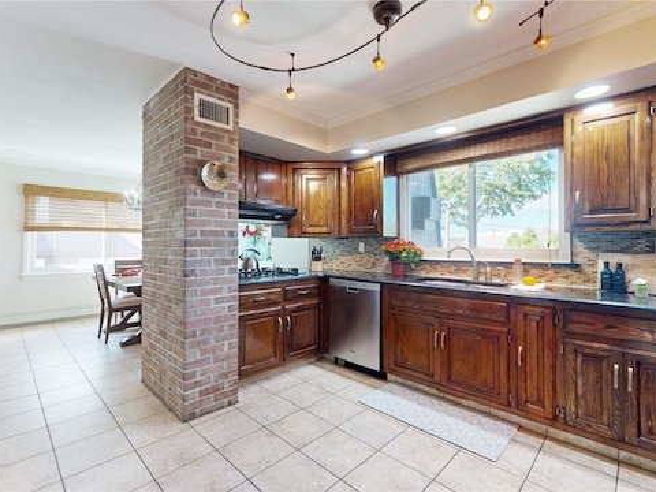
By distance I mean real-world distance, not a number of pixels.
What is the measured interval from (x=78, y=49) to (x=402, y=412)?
3.26 meters

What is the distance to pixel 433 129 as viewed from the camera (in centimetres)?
271

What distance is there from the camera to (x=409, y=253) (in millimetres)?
3219

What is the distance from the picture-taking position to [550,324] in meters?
2.07

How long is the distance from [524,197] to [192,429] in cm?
311

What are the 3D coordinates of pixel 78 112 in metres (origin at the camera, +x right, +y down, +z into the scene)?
(-2.33, -1.25, 3.01)

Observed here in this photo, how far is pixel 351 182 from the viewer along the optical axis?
3.60m

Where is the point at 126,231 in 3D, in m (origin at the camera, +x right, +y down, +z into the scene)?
(-3.59, -0.26, 5.75)

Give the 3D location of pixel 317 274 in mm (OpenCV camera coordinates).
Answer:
(-108, 291, 3417)

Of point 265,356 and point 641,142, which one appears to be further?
point 265,356

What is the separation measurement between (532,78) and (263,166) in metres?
2.40

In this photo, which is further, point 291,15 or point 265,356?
point 265,356

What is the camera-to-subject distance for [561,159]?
2577mm

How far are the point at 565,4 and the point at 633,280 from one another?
1.77 m

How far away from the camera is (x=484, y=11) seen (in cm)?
148

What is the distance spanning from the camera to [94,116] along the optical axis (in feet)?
10.2

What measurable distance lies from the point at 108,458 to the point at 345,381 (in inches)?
69.3

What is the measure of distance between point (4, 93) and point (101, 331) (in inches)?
119

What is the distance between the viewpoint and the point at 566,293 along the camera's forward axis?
2.20 meters

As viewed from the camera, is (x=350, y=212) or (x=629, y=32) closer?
(x=629, y=32)

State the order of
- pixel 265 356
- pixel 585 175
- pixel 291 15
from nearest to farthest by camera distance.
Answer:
pixel 291 15
pixel 585 175
pixel 265 356

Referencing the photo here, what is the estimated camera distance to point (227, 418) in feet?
7.51

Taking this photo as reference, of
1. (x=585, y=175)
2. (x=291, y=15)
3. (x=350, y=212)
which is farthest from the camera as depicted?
(x=350, y=212)
